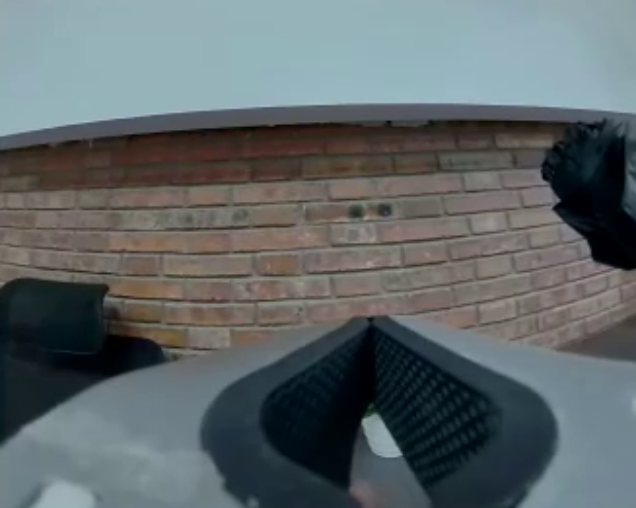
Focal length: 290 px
(1) Find the depth of the spot at (607, 14). Give it in centimetres. Number only.
Solution: 49.8
(2) Find the depth of the spot at (403, 236). Give it in centimetres. Number only.
Solution: 70.0
(3) Find the depth of the spot at (565, 296). Give it in centimetres. Number only.
Solution: 68.6
(4) Find the depth of the spot at (187, 230). Give it in centimetres. Number only.
Solution: 72.1
(5) Find the depth of the spot at (543, 230). Give it in centimetres. Number only.
Solution: 68.3
(6) Find the depth of the spot at (419, 154). Give it in centimetres. Number only.
Solution: 69.0
(7) Need depth of the spot at (316, 277) from the camera. Give it in centimetres. Number only.
Solution: 71.2
